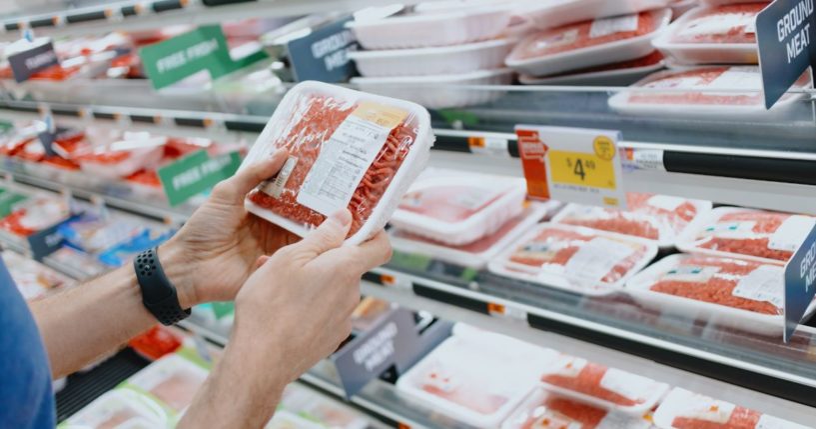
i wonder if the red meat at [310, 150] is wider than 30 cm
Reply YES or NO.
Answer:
NO
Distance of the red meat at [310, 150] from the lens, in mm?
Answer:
Somewhere near 987 mm.
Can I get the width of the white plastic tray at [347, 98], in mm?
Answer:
roughly 142 mm
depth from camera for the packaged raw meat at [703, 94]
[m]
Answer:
I'd say 0.988 m.
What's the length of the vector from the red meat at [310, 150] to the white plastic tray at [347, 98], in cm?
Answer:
Estimated: 5.8 cm.
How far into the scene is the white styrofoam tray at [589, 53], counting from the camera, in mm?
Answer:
Depth: 1091 mm.
